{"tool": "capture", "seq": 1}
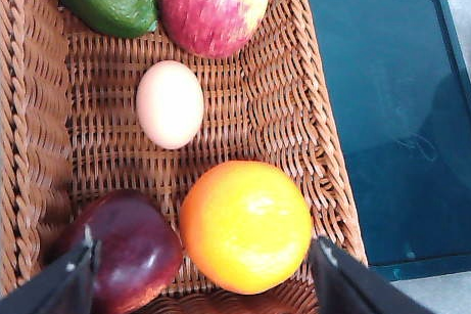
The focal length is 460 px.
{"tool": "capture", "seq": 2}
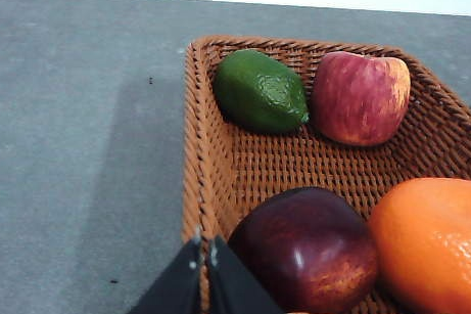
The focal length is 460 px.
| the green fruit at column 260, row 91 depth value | 34.7 cm |
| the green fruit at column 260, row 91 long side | 8.2 cm |
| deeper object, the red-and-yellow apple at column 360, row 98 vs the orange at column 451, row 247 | the red-and-yellow apple |
